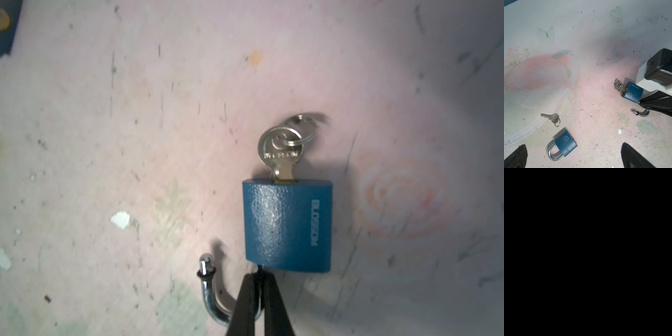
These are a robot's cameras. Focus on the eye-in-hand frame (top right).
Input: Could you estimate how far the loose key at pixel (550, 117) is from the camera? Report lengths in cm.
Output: 20.4 centimetres.
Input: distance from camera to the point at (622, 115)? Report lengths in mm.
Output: 239 millimetres.
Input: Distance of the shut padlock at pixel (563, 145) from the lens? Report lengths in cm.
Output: 18.8 centimetres.
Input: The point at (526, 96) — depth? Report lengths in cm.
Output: 20.5 centimetres.
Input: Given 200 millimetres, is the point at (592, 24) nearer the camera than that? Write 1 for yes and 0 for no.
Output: 0
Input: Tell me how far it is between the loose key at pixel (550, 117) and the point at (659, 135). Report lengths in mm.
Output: 259 millimetres.
